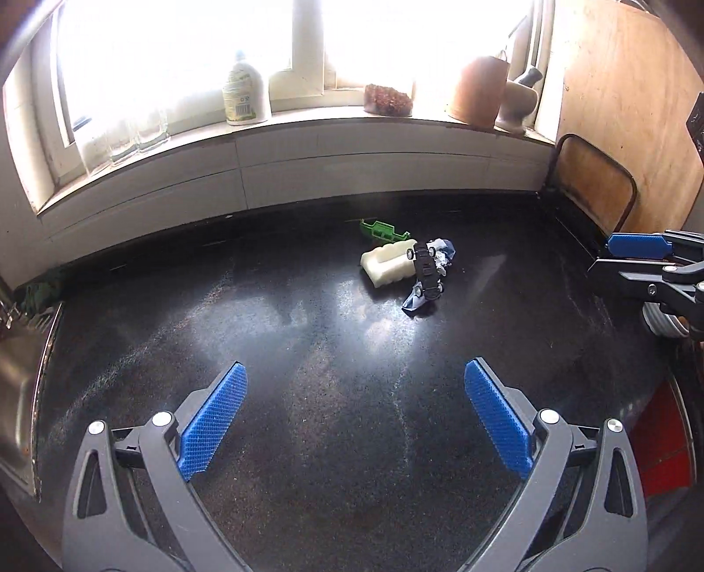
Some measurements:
**Question:** Find how much deeper pixel (x=417, y=224) is than the dark countertop at (x=307, y=440) in this image. Answer in a sentence.
**Answer:** The depth offset of pixel (x=417, y=224) relative to the dark countertop at (x=307, y=440) is 23.4 cm.

**Question:** Find how much deeper the windowsill at (x=307, y=116) is than the white bottle at (x=245, y=93) in this image. Answer in a sentence.
**Answer:** The depth offset of the windowsill at (x=307, y=116) relative to the white bottle at (x=245, y=93) is 5.3 cm.

**Question:** Find how much deeper pixel (x=494, y=126) is than pixel (x=410, y=108) in this image. Answer in a sentence.
**Answer:** The depth offset of pixel (x=494, y=126) relative to pixel (x=410, y=108) is 5.7 cm.

**Question:** Find how much deeper pixel (x=385, y=97) is than pixel (x=464, y=412) in this image. Answer in a sentence.
**Answer:** The depth offset of pixel (x=385, y=97) relative to pixel (x=464, y=412) is 9.9 cm.

